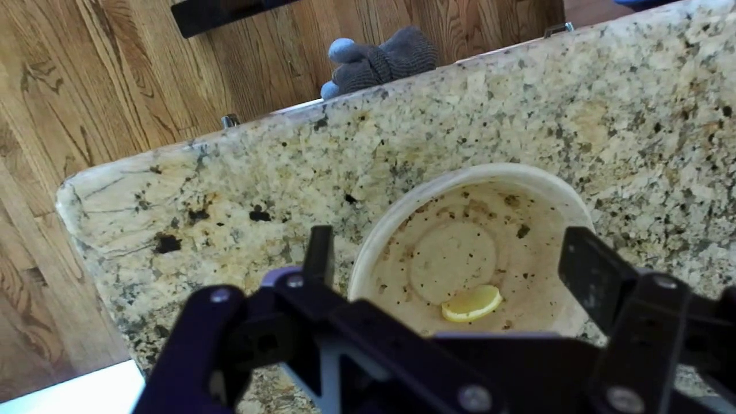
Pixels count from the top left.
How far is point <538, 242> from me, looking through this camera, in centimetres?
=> The camera is 37.2 centimetres from point <538, 242>.
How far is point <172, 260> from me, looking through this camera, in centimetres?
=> The camera is 35.6 centimetres from point <172, 260>.
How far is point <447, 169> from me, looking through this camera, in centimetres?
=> The camera is 37.2 centimetres from point <447, 169>.
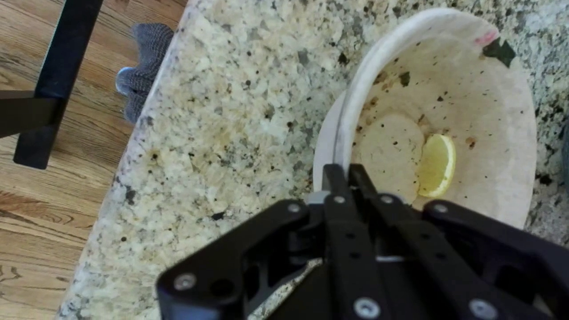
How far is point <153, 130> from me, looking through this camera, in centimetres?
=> The camera is 24.3 centimetres from point <153, 130>.
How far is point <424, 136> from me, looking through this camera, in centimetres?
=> The camera is 27.1 centimetres from point <424, 136>.
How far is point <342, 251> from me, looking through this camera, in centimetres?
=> The camera is 9.0 centimetres from point <342, 251>.
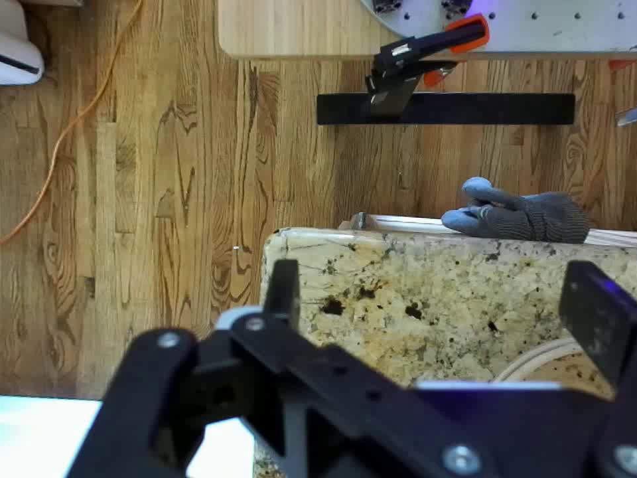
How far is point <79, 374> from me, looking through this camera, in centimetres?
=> The camera is 153.8 centimetres from point <79, 374>.
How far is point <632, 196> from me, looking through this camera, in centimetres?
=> The camera is 138.0 centimetres from point <632, 196>.
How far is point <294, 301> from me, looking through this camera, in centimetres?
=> The camera is 13.3 centimetres from point <294, 301>.
